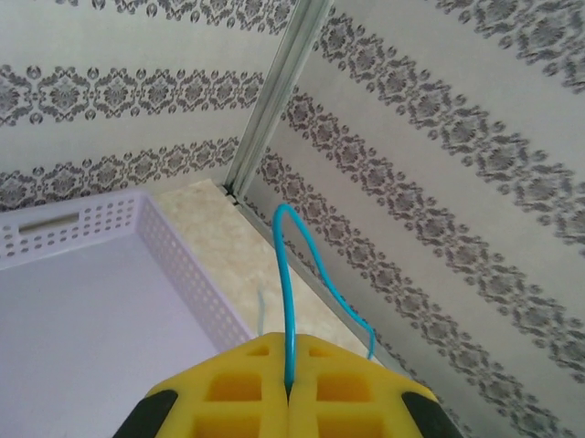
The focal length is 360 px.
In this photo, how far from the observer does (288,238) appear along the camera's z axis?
2.432 ft

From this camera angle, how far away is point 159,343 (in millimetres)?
457

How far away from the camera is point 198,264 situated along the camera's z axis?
467 mm

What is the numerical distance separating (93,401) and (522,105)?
1.965 ft

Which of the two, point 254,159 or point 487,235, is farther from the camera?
point 254,159

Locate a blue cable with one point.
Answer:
(285, 301)

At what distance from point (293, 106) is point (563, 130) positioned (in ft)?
1.304

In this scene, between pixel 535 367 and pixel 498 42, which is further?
pixel 535 367

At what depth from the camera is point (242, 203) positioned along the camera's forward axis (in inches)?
30.76

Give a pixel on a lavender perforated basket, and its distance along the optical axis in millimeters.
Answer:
(187, 270), 483 millimeters

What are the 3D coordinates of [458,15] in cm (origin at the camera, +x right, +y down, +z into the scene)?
(21.5, -25.9, 44.3)

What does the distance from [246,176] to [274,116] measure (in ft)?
0.484

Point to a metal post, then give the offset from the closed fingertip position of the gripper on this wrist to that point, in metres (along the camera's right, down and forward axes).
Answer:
(278, 91), offset (-0.015, -0.264, 0.537)

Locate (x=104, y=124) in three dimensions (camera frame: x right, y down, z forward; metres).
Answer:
(-0.238, -0.128, 0.468)

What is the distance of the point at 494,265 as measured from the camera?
50.4cm

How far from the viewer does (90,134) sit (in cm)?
46.3

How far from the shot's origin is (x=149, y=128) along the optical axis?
0.525 m

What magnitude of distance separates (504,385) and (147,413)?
640mm

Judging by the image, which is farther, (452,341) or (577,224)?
(452,341)

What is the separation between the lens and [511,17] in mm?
411
